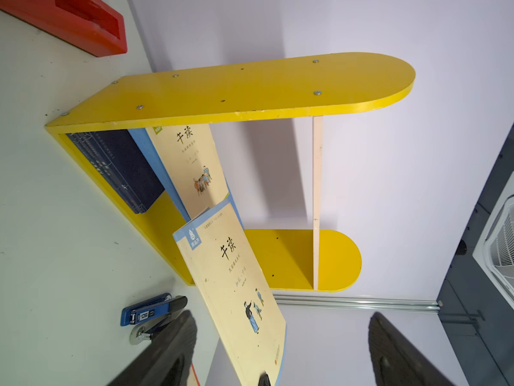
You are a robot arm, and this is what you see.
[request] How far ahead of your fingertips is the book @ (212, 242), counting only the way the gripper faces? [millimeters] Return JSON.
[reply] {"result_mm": 166}
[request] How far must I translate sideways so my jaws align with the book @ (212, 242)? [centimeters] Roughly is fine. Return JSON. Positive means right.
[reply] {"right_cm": -9}
